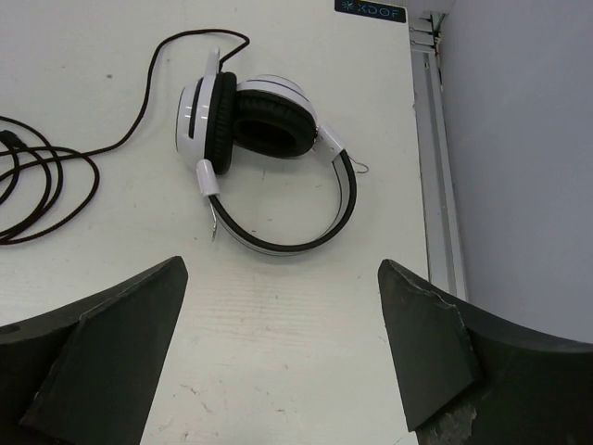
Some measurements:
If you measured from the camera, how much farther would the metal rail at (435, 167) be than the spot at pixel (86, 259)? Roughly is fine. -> 11 centimetres.
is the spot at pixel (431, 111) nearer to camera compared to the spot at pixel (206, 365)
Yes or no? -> No.
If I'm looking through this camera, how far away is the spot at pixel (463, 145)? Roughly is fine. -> 47 centimetres.
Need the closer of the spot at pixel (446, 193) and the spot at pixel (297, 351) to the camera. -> The spot at pixel (297, 351).
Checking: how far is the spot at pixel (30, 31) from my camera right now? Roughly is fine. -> 45 centimetres.
